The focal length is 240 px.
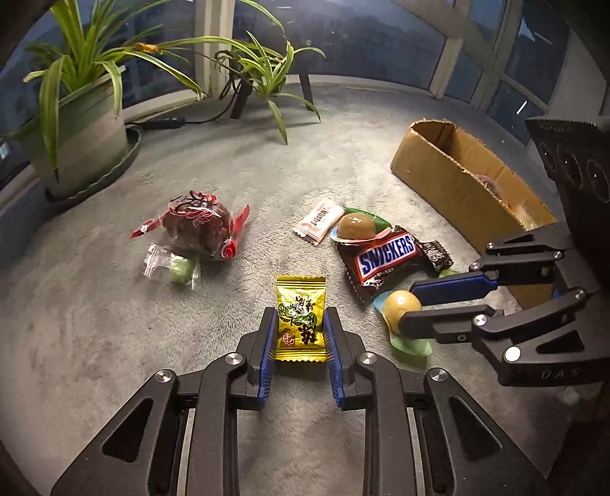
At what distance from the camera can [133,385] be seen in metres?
0.097

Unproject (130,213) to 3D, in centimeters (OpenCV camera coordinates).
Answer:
(-15.2, -3.6, 16.7)

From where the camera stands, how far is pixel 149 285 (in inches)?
5.33

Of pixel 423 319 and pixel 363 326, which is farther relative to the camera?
pixel 363 326

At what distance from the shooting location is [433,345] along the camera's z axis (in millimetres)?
138

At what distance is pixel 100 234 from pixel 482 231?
0.359m

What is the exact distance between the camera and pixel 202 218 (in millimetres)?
131

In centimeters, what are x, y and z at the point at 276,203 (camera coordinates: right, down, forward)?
(-2.0, -4.2, 19.5)

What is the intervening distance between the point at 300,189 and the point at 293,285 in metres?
0.109

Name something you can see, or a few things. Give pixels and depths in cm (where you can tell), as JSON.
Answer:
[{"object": "potted plant", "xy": [76, 126]}, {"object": "yellow candy packet", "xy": [301, 319], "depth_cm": 12.2}]

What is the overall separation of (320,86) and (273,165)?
0.370 metres

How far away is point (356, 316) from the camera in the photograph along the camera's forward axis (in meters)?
0.145

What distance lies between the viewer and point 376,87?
532 millimetres

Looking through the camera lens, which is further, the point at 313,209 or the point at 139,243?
the point at 313,209

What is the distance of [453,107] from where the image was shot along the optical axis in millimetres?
699

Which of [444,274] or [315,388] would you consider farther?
[444,274]

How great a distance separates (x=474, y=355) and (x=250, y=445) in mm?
170

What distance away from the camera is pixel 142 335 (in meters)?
0.116
